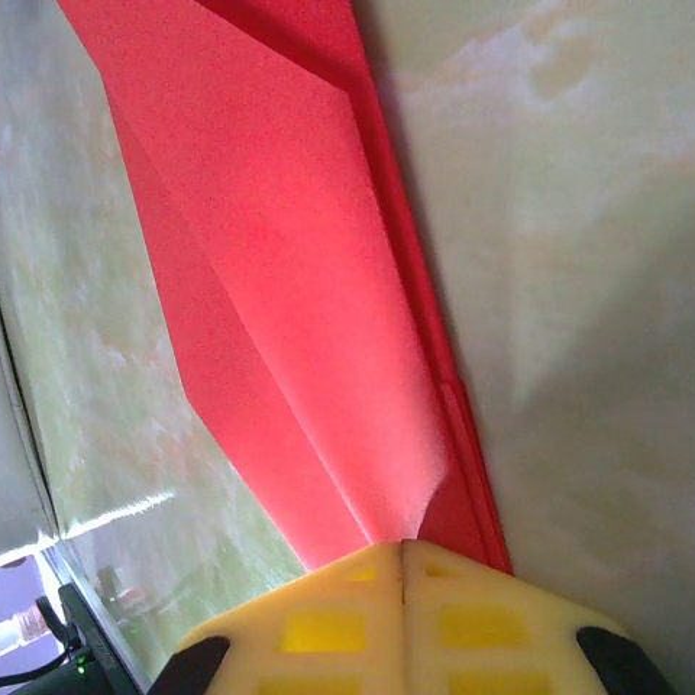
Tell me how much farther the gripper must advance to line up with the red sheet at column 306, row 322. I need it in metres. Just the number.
0.017

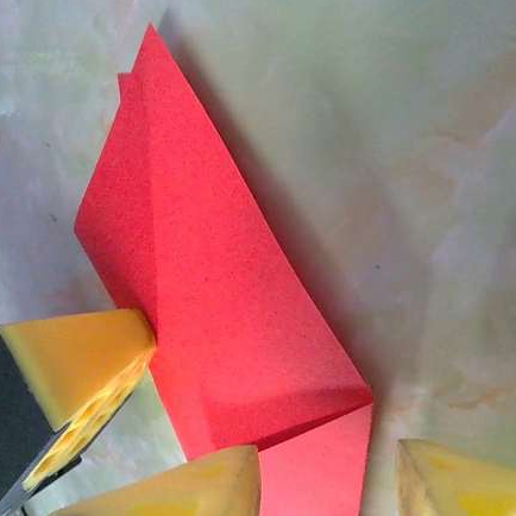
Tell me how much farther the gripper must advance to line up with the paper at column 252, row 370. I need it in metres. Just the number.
0.035

